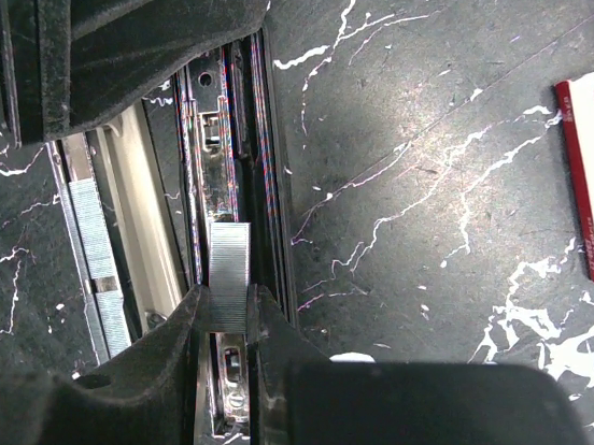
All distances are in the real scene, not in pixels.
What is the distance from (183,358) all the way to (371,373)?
0.060 metres

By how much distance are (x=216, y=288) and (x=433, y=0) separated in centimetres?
11.7

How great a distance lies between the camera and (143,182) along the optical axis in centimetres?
17.7

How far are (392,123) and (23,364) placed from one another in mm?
193

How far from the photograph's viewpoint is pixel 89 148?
0.522 ft

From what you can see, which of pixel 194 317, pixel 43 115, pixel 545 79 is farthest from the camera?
pixel 545 79

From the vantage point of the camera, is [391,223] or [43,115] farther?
[391,223]

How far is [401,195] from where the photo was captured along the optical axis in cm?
17.1

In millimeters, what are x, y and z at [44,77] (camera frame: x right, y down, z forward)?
(-44, -25, 78)

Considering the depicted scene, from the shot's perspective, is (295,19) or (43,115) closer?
(43,115)

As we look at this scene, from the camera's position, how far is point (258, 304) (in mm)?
121

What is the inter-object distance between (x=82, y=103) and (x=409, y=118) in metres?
0.110

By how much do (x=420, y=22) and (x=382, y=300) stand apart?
9.8cm

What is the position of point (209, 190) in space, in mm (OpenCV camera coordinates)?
(-29, -10, 151)

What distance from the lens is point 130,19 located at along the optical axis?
0.338 feet

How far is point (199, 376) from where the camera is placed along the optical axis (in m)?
0.104

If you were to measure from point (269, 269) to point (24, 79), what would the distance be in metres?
0.107

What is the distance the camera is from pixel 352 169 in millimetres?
171

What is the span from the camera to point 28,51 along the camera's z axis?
0.072 meters

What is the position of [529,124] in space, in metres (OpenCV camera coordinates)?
(0.076, -0.032, 0.162)

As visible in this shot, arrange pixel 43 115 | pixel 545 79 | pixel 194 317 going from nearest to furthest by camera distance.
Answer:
pixel 43 115, pixel 194 317, pixel 545 79

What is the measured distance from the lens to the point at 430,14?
0.525 feet
